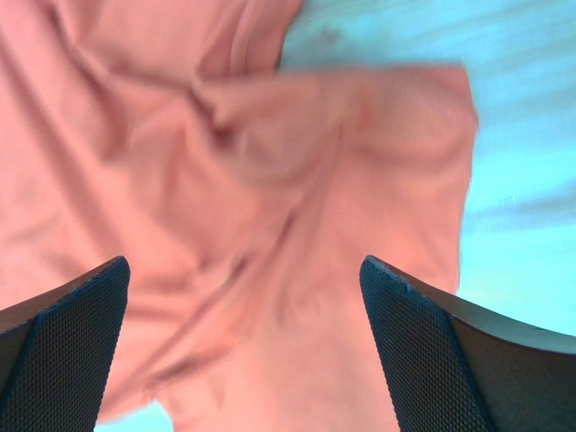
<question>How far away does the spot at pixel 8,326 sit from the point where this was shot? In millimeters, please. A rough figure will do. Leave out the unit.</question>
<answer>74</answer>
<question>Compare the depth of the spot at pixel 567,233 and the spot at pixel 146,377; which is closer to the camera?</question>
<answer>spot at pixel 567,233</answer>
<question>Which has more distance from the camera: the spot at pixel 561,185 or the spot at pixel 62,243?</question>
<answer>spot at pixel 62,243</answer>
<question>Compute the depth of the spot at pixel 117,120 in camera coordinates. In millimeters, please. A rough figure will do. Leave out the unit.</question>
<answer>235</answer>
